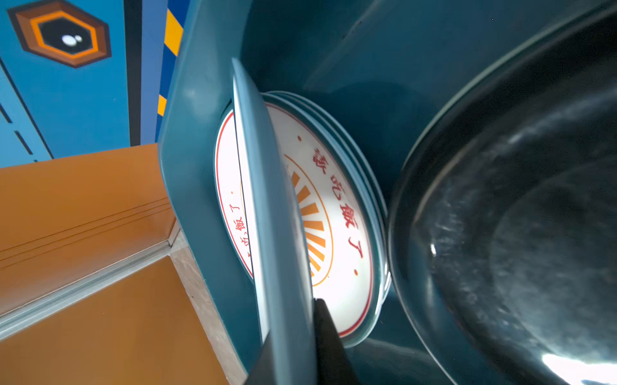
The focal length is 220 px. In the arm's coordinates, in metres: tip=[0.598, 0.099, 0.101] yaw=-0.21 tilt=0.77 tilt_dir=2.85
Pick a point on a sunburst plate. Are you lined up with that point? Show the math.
Sunburst plate: pixel (337, 216)
Spot straight below the gripper: (353, 255)
Error right in the picture: about -0.015 m
Error up in the picture: about 0.017 m
Picture right, in the arm's axes = (cos(yaw), sin(yaw)) = (cos(-0.21), sin(-0.21)) = (0.978, -0.208)
Picture up, in the arm's axes = (-sin(yaw), cos(yaw)) = (0.208, 0.978)
Move = error right * picture right + error up * picture up = -0.015 * (0.978, -0.208) + 0.017 * (0.208, 0.978) = (-0.011, 0.020) m
New position = tip + move = (0.598, 0.099) + (-0.011, 0.020) = (0.587, 0.119) m
Distance to move = sqrt((-0.011)^2 + 0.020^2) = 0.023 m
Lined up (within 0.02 m)? 0.023 >= 0.02, so no
